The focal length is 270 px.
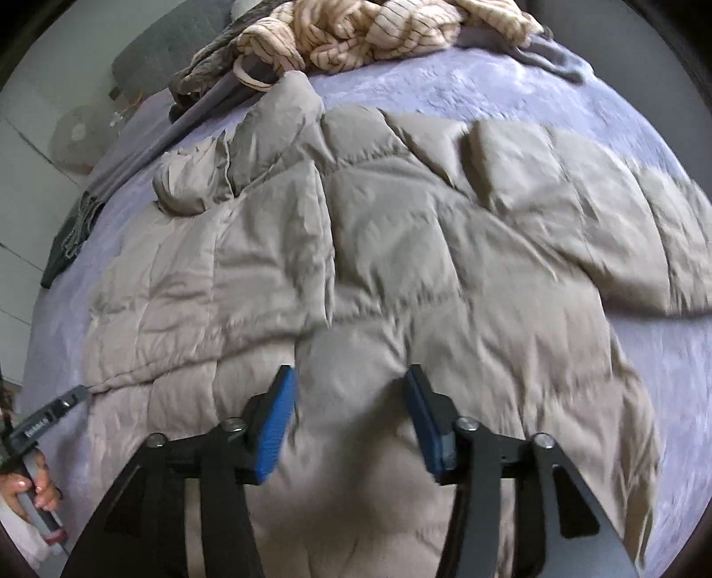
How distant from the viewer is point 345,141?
19.4cm

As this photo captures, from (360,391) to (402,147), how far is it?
0.559ft

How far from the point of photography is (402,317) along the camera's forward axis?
0.131m

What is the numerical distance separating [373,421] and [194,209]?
270mm

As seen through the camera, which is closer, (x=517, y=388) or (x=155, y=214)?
(x=517, y=388)

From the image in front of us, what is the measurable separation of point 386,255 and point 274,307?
0.073m

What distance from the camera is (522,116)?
0.196 m

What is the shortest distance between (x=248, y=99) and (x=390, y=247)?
51.1 cm

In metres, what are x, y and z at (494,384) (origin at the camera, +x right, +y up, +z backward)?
(0.066, -0.038, -0.107)

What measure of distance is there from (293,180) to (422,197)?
97 mm

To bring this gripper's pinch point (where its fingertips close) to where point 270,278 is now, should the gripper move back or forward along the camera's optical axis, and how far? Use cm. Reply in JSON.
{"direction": "forward", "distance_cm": 4.7}

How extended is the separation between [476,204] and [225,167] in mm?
233

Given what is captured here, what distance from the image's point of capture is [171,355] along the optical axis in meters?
0.170

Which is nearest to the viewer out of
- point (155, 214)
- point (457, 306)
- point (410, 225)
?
point (457, 306)

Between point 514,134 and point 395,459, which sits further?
point 514,134

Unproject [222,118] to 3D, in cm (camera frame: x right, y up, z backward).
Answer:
(-24.8, 35.6, -40.2)

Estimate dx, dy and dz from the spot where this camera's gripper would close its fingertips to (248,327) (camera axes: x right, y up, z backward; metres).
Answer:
(-0.064, 0.020, -0.032)

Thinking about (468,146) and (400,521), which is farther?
(468,146)

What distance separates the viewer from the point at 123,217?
1.223 ft

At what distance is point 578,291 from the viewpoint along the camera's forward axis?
0.355ft

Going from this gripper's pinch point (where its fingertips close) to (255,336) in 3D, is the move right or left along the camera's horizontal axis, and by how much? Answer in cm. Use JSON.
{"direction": "left", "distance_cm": 5.8}

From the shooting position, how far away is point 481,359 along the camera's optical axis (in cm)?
11.3

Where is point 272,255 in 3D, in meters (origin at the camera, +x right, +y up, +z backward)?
(-0.053, 0.031, -0.181)

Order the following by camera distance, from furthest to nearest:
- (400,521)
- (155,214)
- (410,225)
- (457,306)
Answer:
(155,214) > (410,225) > (457,306) > (400,521)

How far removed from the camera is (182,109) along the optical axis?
0.387 metres

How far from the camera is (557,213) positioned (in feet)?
0.413

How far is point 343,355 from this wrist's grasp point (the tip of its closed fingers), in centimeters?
1.1
